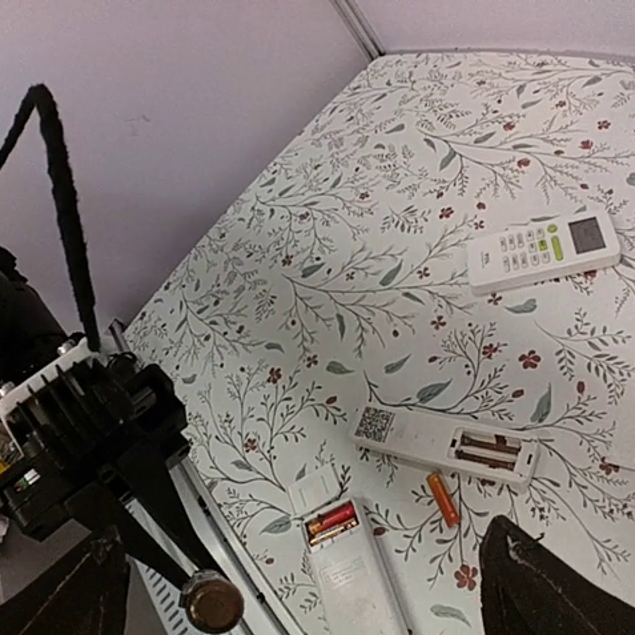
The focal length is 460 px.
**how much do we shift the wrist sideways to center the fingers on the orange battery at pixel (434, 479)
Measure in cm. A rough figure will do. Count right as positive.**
10

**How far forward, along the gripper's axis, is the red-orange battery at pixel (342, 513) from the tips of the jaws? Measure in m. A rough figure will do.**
0.17

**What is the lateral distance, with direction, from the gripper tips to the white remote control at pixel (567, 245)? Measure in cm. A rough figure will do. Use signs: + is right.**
23

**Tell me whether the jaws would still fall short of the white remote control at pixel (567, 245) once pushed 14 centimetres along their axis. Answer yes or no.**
Yes

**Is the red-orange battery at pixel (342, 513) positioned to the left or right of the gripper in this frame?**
right

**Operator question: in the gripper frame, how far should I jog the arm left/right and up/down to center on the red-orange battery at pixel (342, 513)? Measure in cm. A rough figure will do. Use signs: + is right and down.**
(4, 19)

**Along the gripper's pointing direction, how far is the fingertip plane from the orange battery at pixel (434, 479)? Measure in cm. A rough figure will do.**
16

